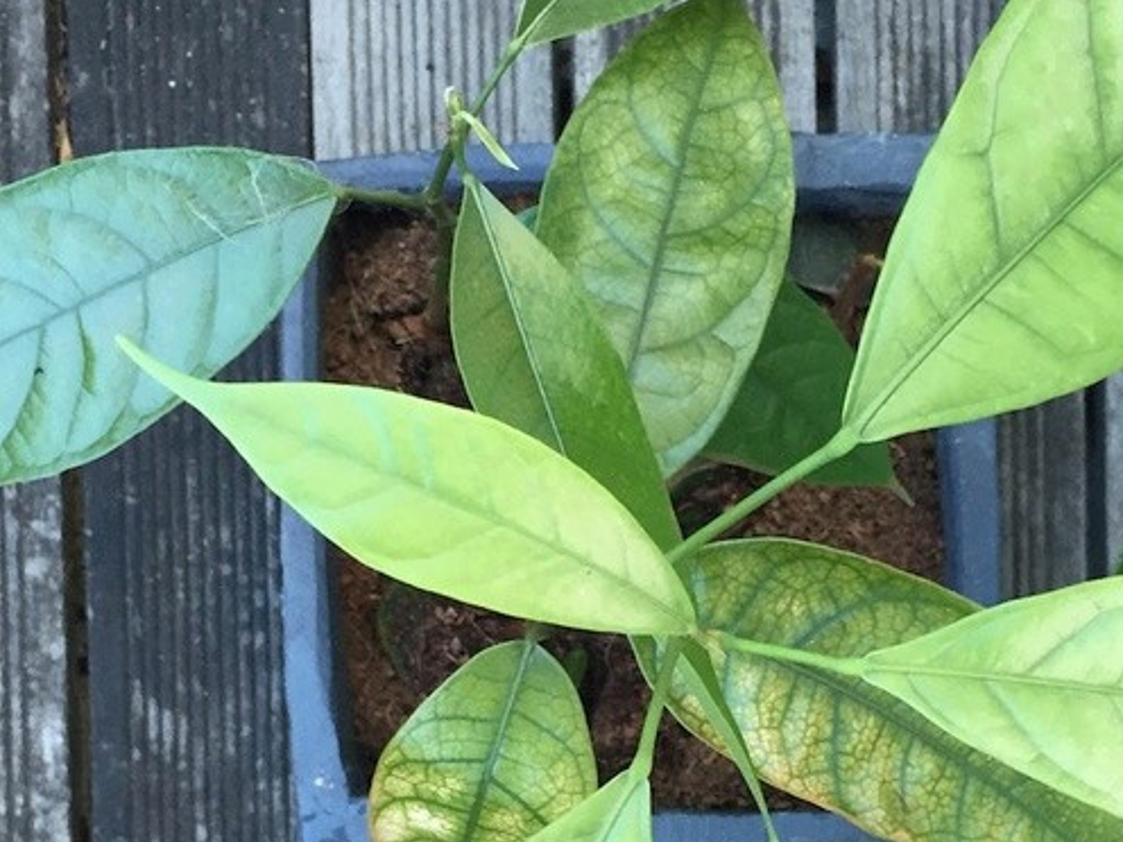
Estimate depth: the square plastic pot.
86.4 centimetres
